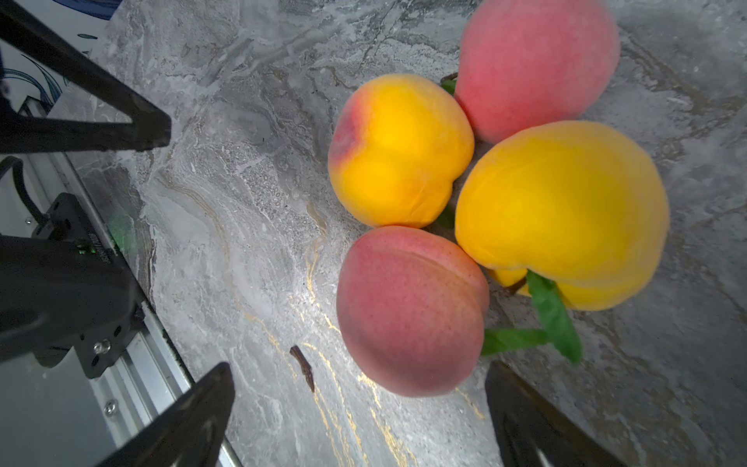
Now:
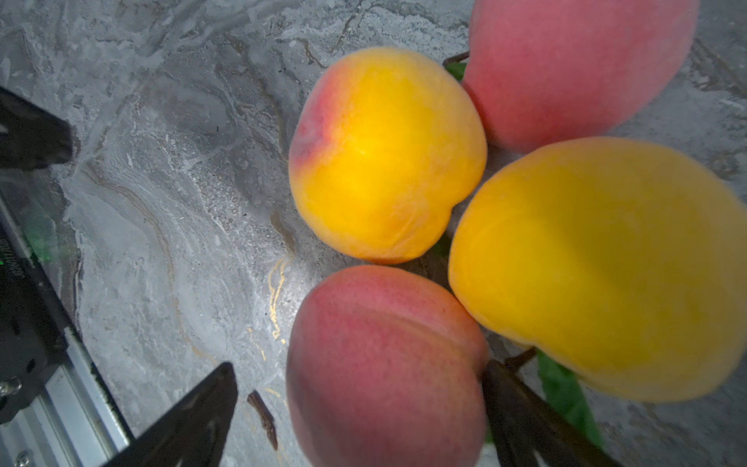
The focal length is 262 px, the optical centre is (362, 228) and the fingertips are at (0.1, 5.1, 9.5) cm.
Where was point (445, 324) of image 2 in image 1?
[451, 261]
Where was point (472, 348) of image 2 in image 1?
[473, 280]
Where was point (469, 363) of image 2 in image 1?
[471, 290]
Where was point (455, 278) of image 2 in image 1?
[460, 228]
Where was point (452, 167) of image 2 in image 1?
[447, 149]
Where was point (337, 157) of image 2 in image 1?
[366, 150]
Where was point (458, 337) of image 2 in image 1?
[461, 272]
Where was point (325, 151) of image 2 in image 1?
[358, 148]
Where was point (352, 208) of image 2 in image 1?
[380, 185]
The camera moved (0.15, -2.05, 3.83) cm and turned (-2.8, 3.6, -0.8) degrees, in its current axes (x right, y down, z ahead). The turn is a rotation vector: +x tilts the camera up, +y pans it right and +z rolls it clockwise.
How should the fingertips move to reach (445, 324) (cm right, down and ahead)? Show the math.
Same point in image 1: (451, 261)
Lens distortion: small
With the camera's turn undone = (451, 261) rotated by (2.8, -3.6, 0.8) degrees = (432, 249)
Disparity in y = 249 - 324 = -75 px
Pixels from centre = 249 - 228 = 21 px
Depth = (focal length × move down - pixels from centre × move ahead) / disparity = (262 × (-2.05) - 21 × 3.83) / (-75) = (-537.1 - 80.43) / (-75) = -617.53 / (-75) = 8.2 cm
Right of the camera ≈ 2.6 cm
Down from the camera ≈ 2.8 cm
Offset = (right, down, depth) - fingertips = (2.6, 2.8, 8.2) - (0.1, 5.1, 9.5) = (2.5, -2.3, -1.3) cm
Would the fingertips close on that exact spot? no
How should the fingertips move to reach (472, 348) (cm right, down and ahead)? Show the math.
Same point in image 1: (473, 280)
Lens distortion: small
With the camera's turn undone = (473, 280) rotated by (2.8, -3.6, 0.8) degrees = (453, 267)
Disparity in y = 267 - 348 = -81 px
Pixels from centre = 267 - 228 = 39 px
Depth = (focal length × move down - pixels from centre × move ahead) / disparity = (262 × (-2.05) - 39 × 3.83) / (-81) = (-537.1 - 149.37) / (-81) = -686.47 / (-81) = 8.5 cm
Right of the camera ≈ 3.6 cm
Down from the camera ≈ 3.6 cm
Offset = (right, down, depth) - fingertips = (3.6, 3.6, 8.5) - (0.1, 5.1, 9.5) = (3.5, -1.5, -1.0) cm
Would the fingertips close on that exact spot? maybe
